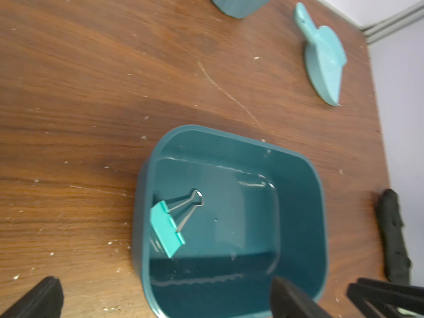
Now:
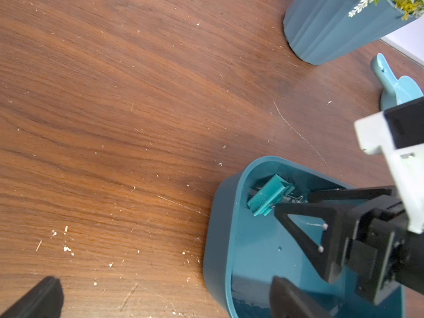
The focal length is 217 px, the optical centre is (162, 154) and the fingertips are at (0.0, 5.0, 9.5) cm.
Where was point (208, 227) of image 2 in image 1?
[133, 210]
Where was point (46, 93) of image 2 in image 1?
out of view
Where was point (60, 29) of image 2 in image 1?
out of view
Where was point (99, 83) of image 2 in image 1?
out of view
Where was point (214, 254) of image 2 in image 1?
[137, 240]
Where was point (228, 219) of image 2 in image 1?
[142, 202]
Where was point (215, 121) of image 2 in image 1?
[133, 90]
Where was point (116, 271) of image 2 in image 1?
[24, 283]
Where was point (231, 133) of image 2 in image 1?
[152, 101]
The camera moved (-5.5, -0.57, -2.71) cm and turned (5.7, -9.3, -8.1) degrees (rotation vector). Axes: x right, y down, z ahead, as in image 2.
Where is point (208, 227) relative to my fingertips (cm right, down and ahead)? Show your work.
Match in image 1: (133, 210)
Lens distortion: small
Corrected for the turn = (133, 210) rotated by (-5.7, 9.3, 8.1) degrees = (159, 231)
Parallax in x = 159 - 208 = -49 px
Pixels from centre = 159 - 162 = -3 px
Depth = (focal length · move right - pixels from centre · move ahead) / parallax = (217 · (-5.5) - (-3) · (-2.71)) / (-49) = (-1193.5 - 8.13) / (-49) = -1201.63 / (-49) = 24.5 cm
Right of the camera ≈ 5.1 cm
Down from the camera ≈ 7.6 cm
From the fingertips = (right, down, depth) - fingertips = (5.1, 7.6, 24.5) - (0.0, 5.0, 9.5) = (5.1, 2.6, 15.0) cm
Between the fingers? no
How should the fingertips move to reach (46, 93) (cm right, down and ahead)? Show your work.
Match in image 1: out of view, so can't triangulate
Estimated depth ≈ 23.0 cm
Right of the camera ≈ -12.3 cm
Down from the camera ≈ -6.1 cm
From the fingertips = (right, down, depth) - fingertips = (-12.3, -6.1, 23.0) - (0.0, 5.0, 9.5) = (-12.3, -11.1, 13.5) cm
Between the fingers? no
